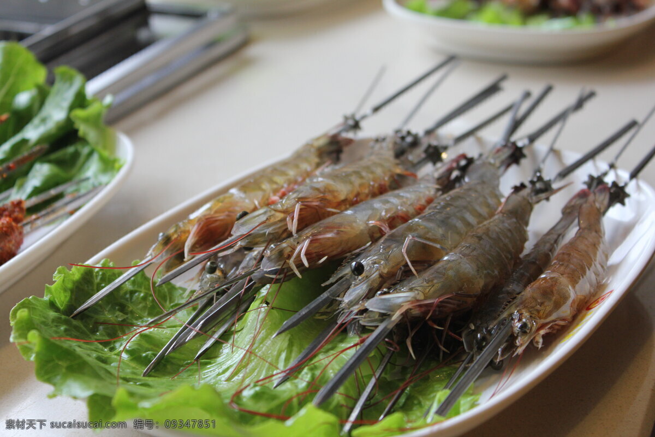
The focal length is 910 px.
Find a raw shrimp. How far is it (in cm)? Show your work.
Position in the image: (357, 223)
Edge pixels: (263, 269), (465, 160)
Span in pixels = sqrt((465 - 263)^2 + (269 - 160)^2) = 230 px
True span: about 11.9 cm
Depth = focal length * true span / span in pixels = 910 * 11.9 / 230 = 47.1 cm
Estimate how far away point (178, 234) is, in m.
0.488
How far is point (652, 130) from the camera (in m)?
0.656
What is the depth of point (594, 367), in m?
0.450
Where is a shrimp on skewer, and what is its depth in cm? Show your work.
Position in the image: (327, 193)
Edge pixels: (160, 284), (505, 77)
Span in pixels = sqrt((505 - 160)^2 + (284 - 77)^2) = 402 px
True span: about 22.1 cm
Depth = focal length * true span / span in pixels = 910 * 22.1 / 402 = 50.0 cm
